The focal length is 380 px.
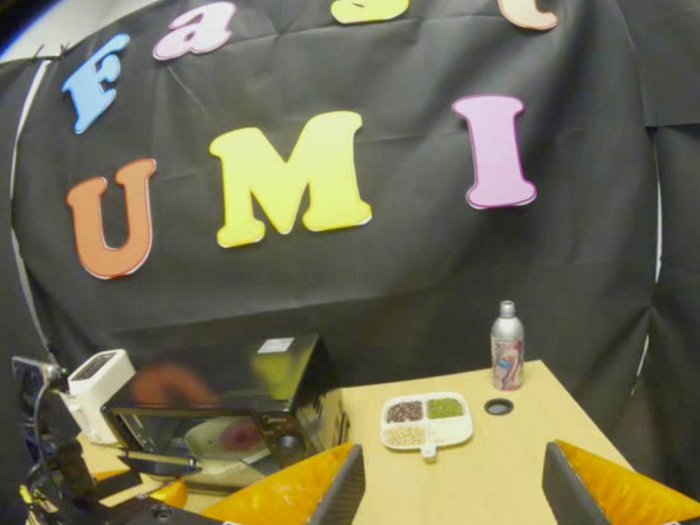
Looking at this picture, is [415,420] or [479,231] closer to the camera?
[415,420]

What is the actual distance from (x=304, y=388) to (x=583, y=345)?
683 mm

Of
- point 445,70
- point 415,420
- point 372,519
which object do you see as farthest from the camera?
point 445,70

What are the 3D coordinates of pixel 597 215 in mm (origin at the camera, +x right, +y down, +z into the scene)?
(544, -140, 678)

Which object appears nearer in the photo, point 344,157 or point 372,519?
point 372,519

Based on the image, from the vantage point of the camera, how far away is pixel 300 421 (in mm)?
386

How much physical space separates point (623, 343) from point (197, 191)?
1.123 m

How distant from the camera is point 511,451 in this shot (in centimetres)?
43.1

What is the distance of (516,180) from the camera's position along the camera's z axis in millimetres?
693

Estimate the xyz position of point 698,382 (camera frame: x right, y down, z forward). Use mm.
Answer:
(765, 290, 488)

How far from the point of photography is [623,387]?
720mm

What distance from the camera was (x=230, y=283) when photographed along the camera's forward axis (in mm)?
793

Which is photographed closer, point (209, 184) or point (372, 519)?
point (372, 519)

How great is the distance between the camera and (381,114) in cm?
72.2

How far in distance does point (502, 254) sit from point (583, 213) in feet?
0.740

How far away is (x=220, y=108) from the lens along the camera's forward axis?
0.754 metres

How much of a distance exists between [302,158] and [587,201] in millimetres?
635

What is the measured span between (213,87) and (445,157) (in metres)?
0.602

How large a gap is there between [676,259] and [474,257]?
49.6cm

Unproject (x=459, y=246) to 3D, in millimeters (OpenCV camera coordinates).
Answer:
(225, -40, 733)

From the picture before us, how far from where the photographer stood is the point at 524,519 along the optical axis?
0.966 feet

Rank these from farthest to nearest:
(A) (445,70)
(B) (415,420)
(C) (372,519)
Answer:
(A) (445,70) → (B) (415,420) → (C) (372,519)

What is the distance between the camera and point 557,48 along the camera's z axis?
2.040 ft
